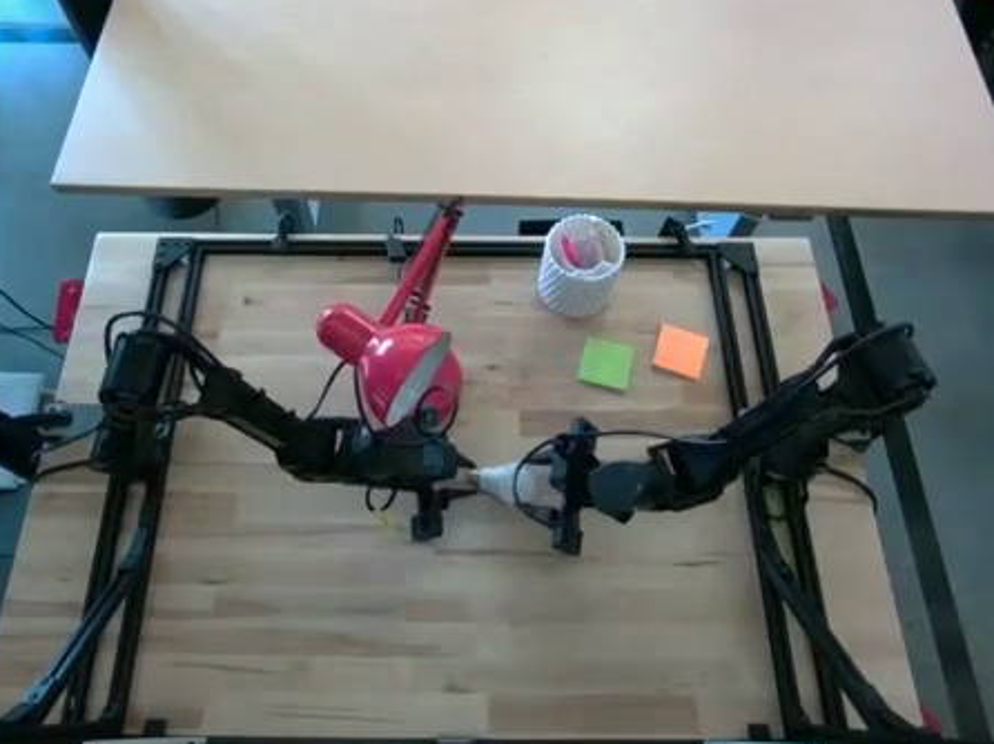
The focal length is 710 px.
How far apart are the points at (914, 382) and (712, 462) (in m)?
0.226
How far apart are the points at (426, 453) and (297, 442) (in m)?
0.173
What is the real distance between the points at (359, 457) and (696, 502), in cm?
40.7
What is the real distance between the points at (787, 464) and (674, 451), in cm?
15.4
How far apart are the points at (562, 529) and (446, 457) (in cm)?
17.3
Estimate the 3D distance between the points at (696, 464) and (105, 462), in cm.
73.2
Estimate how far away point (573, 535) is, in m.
0.912
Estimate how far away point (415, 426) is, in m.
0.996
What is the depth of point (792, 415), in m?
0.712
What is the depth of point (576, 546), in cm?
91.7
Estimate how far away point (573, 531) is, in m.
0.913
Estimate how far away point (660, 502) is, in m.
0.874
